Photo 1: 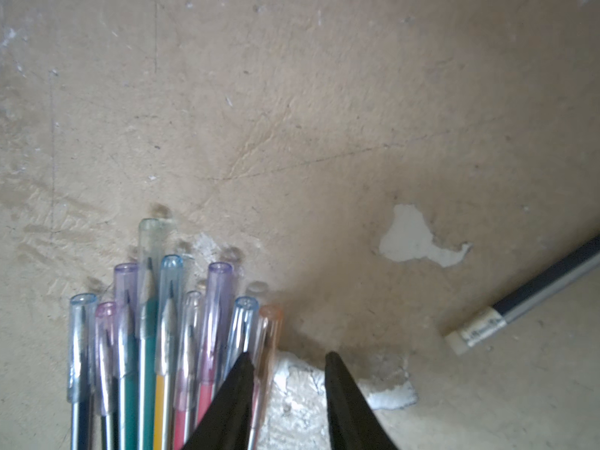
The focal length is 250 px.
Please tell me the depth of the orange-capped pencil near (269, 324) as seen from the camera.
105 mm
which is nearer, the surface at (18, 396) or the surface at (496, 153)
The surface at (496, 153)
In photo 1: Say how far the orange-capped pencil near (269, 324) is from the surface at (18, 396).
145 mm
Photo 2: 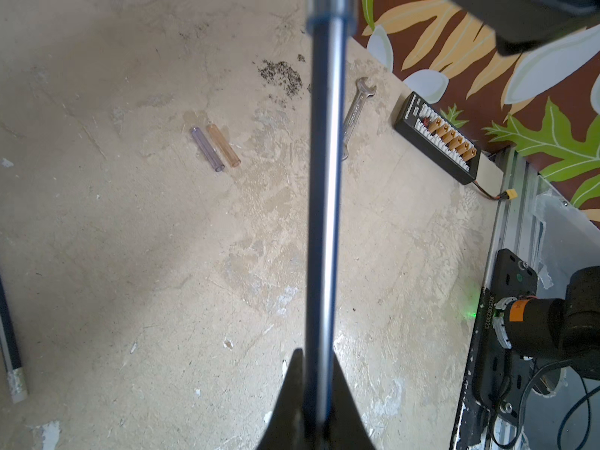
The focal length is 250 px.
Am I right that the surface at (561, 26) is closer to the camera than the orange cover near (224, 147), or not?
Yep
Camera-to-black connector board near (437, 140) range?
359 mm
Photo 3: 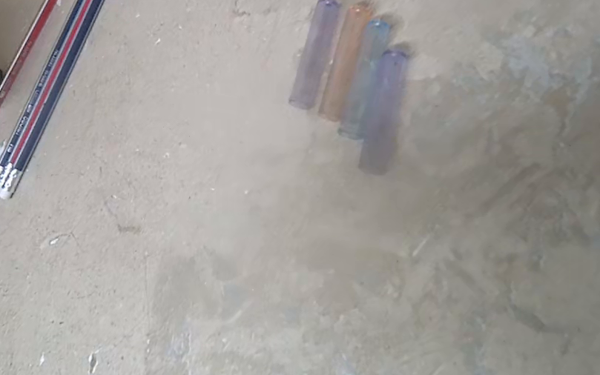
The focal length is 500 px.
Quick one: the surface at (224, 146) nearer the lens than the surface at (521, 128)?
Nope
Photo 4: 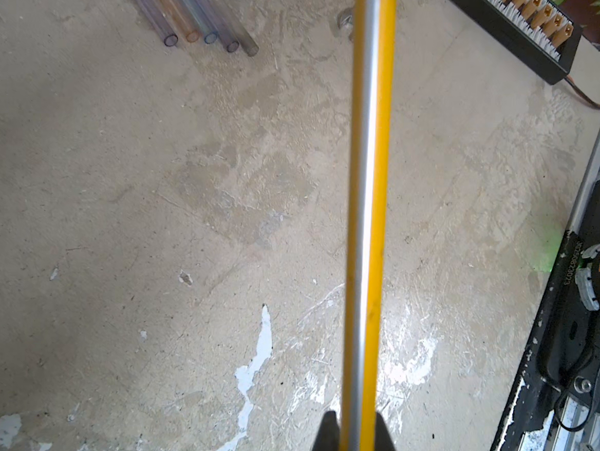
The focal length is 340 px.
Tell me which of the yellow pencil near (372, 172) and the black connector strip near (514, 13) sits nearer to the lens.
The yellow pencil
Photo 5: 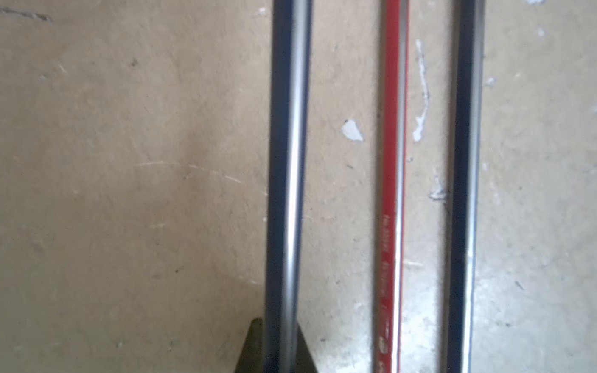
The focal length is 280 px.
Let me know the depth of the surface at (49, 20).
84 mm
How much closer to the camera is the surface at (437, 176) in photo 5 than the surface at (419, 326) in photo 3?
91 mm
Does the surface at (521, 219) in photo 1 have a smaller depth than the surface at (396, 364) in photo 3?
Yep
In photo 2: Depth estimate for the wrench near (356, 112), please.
346 mm
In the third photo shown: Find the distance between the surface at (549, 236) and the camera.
181 mm
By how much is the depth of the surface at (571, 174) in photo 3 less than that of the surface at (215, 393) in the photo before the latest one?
40 mm
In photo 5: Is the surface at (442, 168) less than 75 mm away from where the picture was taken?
Nope
